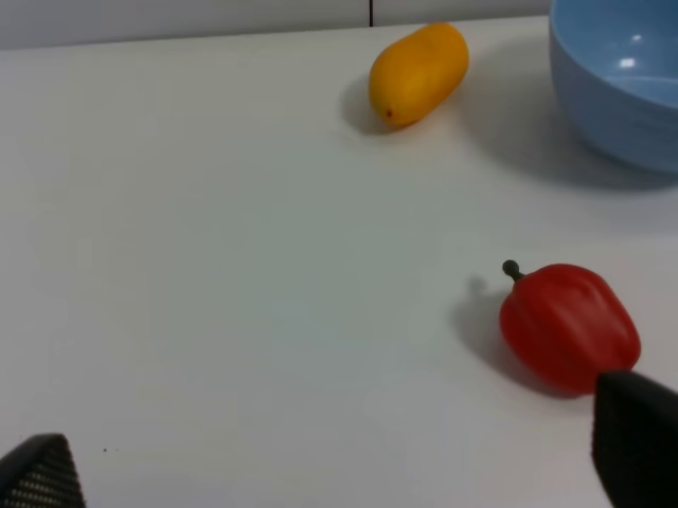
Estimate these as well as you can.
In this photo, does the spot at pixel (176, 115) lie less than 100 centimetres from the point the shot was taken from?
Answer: yes
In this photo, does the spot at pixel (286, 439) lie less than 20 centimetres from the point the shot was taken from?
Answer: no
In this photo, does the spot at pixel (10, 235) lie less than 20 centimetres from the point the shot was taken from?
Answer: no
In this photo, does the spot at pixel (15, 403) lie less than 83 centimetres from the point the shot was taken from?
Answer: yes
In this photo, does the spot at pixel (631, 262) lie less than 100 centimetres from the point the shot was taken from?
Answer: yes
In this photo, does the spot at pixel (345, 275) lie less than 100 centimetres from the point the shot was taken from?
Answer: yes
